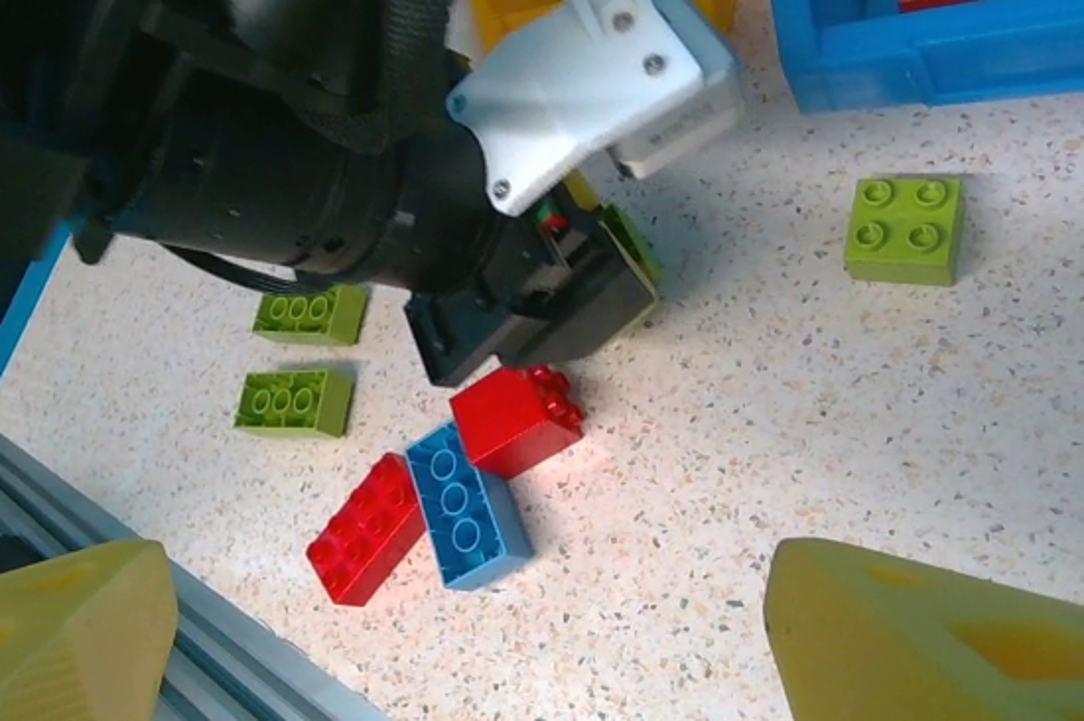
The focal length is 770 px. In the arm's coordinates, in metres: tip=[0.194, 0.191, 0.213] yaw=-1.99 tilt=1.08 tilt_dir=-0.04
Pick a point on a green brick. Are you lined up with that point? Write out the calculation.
Green brick: at (907, 219)
Spot straight below the gripper: (835, 655)
Offset right in the picture: about 0.057 m
Offset up in the picture: about 0.130 m
Picture right, in the arm's axes = (cos(yaw), sin(yaw)) = (cos(-1.99), sin(-1.99)) = (-0.407, -0.913)
Picture up, in the arm's axes = (-sin(yaw), cos(yaw)) = (0.913, -0.407)
Move = offset right * picture right + offset up * picture up = 0.057 * (-0.407, -0.913) + 0.130 * (0.913, -0.407) = (0.095, -0.105) m
Target = tip + move = (0.194, 0.191) + (0.095, -0.105) = (0.289, 0.086) m
Length of the move = sqrt(0.095^2 + (-0.105)^2) = 0.142 m
Lined up (within 0.02 m)? 0.142 >= 0.02, so no
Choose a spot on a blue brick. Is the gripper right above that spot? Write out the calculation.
Blue brick: at (474, 521)
Spot straight below the gripper: (835, 655)
Offset right in the picture: about -0.119 m
Offset up in the picture: about 0.053 m
Picture right, in the arm's axes = (cos(yaw), sin(yaw)) = (cos(-1.99), sin(-1.99)) = (-0.407, -0.913)
Picture up, in the arm's axes = (-sin(yaw), cos(yaw)) = (0.913, -0.407)
Move = offset right * picture right + offset up * picture up = -0.119 * (-0.407, -0.913) + 0.053 * (0.913, -0.407) = (0.097, 0.087) m
Target = tip + move = (0.194, 0.191) + (0.097, 0.087) = (0.291, 0.278) m
Length of the move = sqrt(0.097^2 + 0.087^2) = 0.130 m
Lined up (within 0.02 m)? 0.130 >= 0.02, so no
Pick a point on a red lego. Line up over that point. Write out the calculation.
Red lego: at (367, 538)
Spot straight below the gripper: (835, 655)
Offset right in the picture: about -0.176 m
Offset up in the picture: about 0.053 m
Picture right, in the arm's axes = (cos(yaw), sin(yaw)) = (cos(-1.99), sin(-1.99)) = (-0.407, -0.913)
Picture up, in the arm's axes = (-sin(yaw), cos(yaw)) = (0.913, -0.407)
Move = offset right * picture right + offset up * picture up = -0.176 * (-0.407, -0.913) + 0.053 * (0.913, -0.407) = (0.120, 0.139) m
Target = tip + move = (0.194, 0.191) + (0.120, 0.139) = (0.314, 0.330) m
Length of the move = sqrt(0.120^2 + 0.139^2) = 0.184 m
Lined up to begin with (within 0.02 m)? 0.184 >= 0.02, so no
